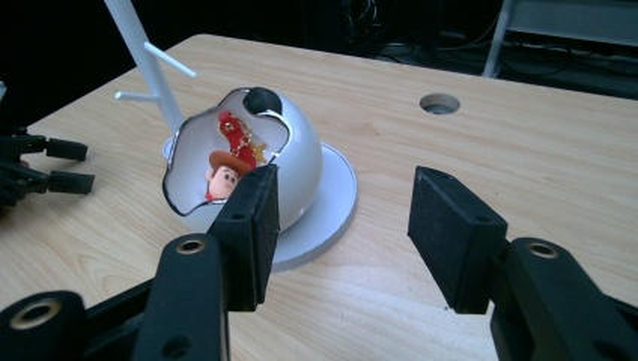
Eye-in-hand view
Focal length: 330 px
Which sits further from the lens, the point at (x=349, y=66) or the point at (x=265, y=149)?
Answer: The point at (x=349, y=66).
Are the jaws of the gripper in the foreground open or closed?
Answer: They are open.
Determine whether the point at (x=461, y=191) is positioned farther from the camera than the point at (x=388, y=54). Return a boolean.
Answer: False
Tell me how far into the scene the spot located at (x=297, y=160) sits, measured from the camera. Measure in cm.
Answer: About 23.1 cm.
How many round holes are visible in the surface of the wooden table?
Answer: There is one round hole in the table.
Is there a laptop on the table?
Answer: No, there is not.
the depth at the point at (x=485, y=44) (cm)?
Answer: About 170.2 cm.
